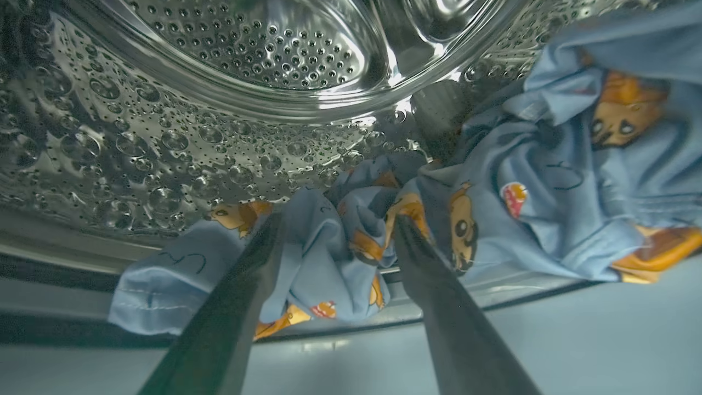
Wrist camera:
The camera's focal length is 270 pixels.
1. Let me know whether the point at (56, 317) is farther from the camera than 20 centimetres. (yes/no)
No.
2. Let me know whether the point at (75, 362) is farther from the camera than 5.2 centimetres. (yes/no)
Yes.
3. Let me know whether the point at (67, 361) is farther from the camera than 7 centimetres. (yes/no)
Yes.
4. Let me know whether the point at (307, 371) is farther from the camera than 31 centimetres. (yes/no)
No.
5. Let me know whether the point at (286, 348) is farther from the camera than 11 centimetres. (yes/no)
Yes.
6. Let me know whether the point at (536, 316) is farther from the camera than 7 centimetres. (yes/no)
Yes.
